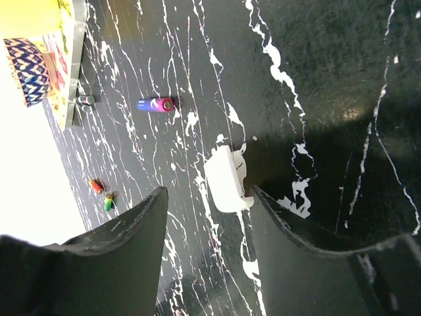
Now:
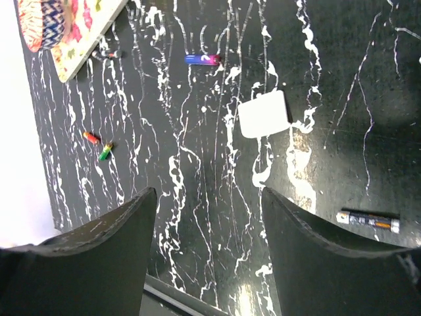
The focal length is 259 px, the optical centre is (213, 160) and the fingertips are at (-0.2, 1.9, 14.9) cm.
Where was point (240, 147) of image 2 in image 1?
[220, 222]
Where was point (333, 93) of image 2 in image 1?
[334, 157]
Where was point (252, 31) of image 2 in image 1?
[199, 60]
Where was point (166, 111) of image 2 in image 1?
[142, 165]
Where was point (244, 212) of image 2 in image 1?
[243, 306]
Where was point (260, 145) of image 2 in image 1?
[242, 225]
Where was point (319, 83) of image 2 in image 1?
[306, 138]
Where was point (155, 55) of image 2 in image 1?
[118, 99]
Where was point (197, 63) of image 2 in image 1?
[150, 110]
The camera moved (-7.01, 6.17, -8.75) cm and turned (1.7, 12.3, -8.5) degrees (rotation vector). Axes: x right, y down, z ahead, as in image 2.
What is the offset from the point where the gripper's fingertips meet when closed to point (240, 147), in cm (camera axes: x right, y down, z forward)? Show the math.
In image 1: (220, 222)
Lens distortion: small
Without the rotation = (220, 222) rotated by (-1.7, -12.3, 8.5) degrees = (154, 228)
Parallax in x = 154 - 240 = -86 px
Pixels from centre = 154 - 213 = -59 px
Depth = (focal length * move right - pixels from centre * move ahead) / parallax = (259 * (-7.01) - (-59) * (-8.75)) / (-86) = (-1815.59 - 516.25) / (-86) = -2331.84 / (-86) = 27.1 cm
Right of the camera = (x - centre x) * depth / focal length = (240 - 213) * 27.1 / 259 = 2.8 cm
Down from the camera = (y - centre y) * depth / focal length = (147 - 160) * 27.1 / 259 = -1.4 cm
From the fingertips = (right, down, depth) - fingertips = (2.8, -1.4, 27.1) - (-0.2, 1.9, 14.9) = (3.0, -3.3, 12.2) cm
If I closed now, would that point be between the fingertips? no
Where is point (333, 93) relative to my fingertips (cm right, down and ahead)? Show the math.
In image 1: (334, 157)
Lens distortion: small
Without the rotation = (334, 157) rotated by (-1.7, -12.3, 8.5) degrees = (270, 177)
Parallax in y = 177 - 93 = 84 px
Pixels from centre = 177 - 160 = 17 px
Depth = (focal length * move down - pixels from centre * move ahead) / parallax = (259 * 6.17 - 17 * (-8.75)) / 84 = (1598.03 - (-148.75)) / 84 = 1746.78 / 84 = 20.8 cm
Right of the camera: about 9.8 cm
Down from the camera: about -5.5 cm
From the fingertips = (right, down, depth) - fingertips = (9.8, -5.5, 20.8) - (-0.2, 1.9, 14.9) = (10.0, -7.4, 5.9) cm
If I closed now, would that point be between the fingertips? no
